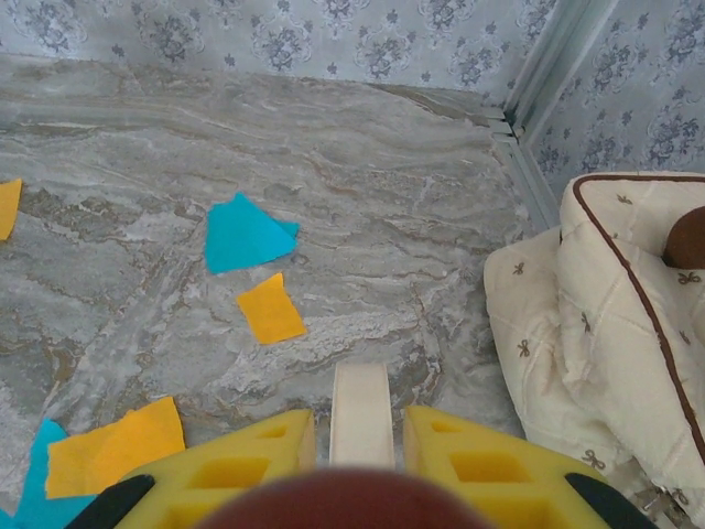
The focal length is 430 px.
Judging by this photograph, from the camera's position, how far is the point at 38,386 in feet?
0.88

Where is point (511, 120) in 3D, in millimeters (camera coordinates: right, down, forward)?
(206, -189, 560)

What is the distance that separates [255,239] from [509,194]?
0.868 feet

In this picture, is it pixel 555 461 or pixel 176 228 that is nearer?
pixel 555 461

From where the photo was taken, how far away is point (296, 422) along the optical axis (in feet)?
0.27

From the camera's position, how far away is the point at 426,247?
38.6cm

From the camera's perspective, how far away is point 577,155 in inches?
19.00

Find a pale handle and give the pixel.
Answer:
(361, 410)

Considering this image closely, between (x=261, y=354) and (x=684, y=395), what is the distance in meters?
0.24

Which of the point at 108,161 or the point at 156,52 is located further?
the point at 156,52

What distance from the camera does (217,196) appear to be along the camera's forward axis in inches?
15.02

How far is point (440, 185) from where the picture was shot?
43.7cm

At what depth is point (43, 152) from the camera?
1.242ft

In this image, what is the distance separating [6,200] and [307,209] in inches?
9.59

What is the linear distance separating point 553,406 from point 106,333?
0.30m

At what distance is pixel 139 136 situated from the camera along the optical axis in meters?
0.41

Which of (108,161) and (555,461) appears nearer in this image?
(555,461)

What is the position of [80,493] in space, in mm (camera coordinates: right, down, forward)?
(-154, 129, 240)
